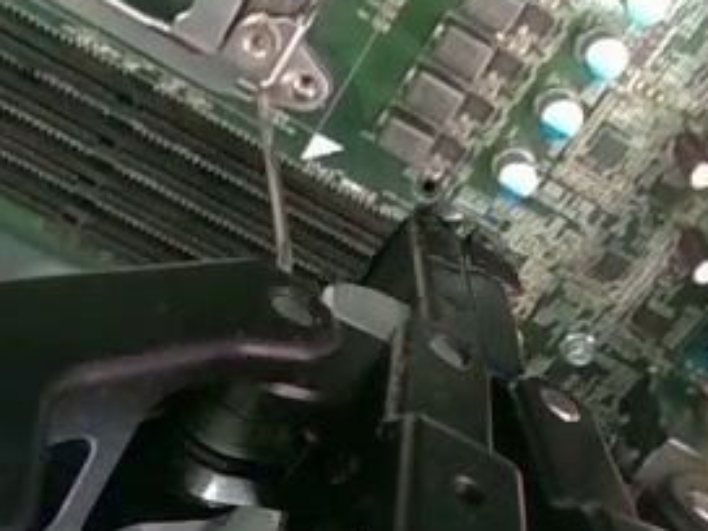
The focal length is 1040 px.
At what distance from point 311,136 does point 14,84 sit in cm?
6.0

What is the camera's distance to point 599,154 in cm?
20.9

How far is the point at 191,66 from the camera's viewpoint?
205mm

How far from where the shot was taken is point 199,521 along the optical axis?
105mm

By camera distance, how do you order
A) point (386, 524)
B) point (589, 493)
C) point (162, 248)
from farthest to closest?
point (162, 248)
point (589, 493)
point (386, 524)

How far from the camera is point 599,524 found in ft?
0.317

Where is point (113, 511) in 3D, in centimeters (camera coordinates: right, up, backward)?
(-2.4, -2.4, -10.1)

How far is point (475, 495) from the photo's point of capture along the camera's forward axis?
0.300 feet

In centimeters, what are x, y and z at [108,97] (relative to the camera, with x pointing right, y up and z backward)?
(-4.9, 3.3, -21.0)

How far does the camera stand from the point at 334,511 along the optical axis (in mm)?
103

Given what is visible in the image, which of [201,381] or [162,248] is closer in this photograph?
[201,381]

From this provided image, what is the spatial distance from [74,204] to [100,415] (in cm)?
14.0

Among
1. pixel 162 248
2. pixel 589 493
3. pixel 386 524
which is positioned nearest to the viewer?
pixel 386 524

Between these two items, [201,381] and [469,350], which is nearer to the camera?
[201,381]

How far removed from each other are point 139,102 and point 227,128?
18 mm

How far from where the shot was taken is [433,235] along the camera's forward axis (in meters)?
0.156

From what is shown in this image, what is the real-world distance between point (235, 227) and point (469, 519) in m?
0.143

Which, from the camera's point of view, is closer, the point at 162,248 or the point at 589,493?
the point at 589,493

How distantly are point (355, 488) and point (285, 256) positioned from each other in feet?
0.391

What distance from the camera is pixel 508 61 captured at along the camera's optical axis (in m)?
0.201

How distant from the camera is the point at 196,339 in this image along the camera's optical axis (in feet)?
0.321

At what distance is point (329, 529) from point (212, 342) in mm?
22

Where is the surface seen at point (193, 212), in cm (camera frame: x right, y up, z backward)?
(-3.4, 1.1, -22.1)
